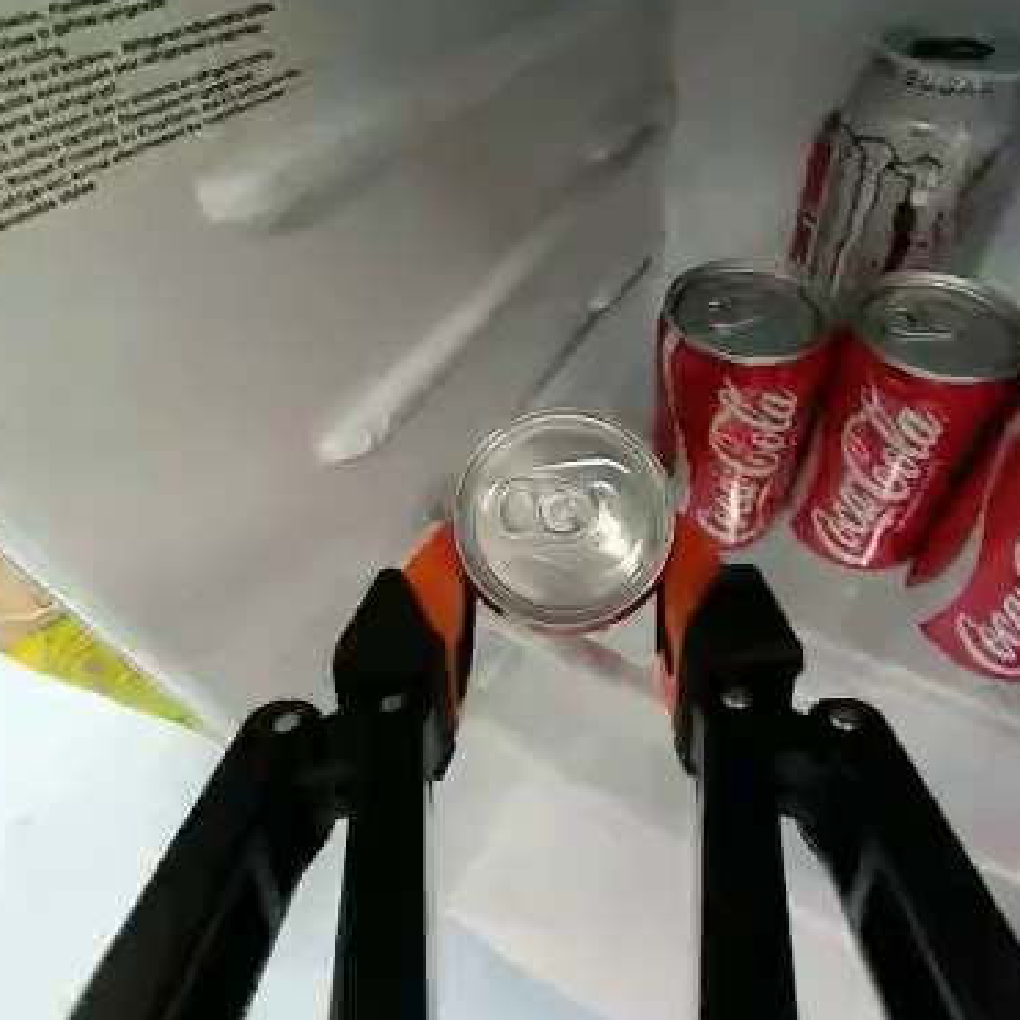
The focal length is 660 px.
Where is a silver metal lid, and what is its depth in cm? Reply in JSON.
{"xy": [562, 518], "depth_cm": 16.0}
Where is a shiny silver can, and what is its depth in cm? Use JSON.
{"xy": [927, 160], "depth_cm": 21.9}
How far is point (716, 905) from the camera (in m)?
0.092
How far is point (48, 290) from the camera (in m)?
0.126
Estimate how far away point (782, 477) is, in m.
0.232
